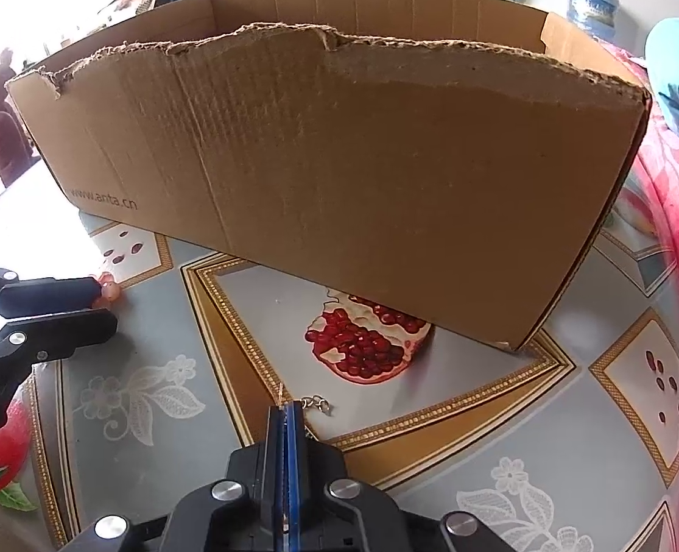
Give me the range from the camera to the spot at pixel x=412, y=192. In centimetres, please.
11.1

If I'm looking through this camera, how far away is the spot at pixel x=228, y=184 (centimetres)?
14.1

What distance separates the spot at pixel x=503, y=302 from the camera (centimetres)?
12.5

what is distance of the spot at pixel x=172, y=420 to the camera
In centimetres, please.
12.4

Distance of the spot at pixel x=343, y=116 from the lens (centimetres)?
10.0

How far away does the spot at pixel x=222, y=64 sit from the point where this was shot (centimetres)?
9.8

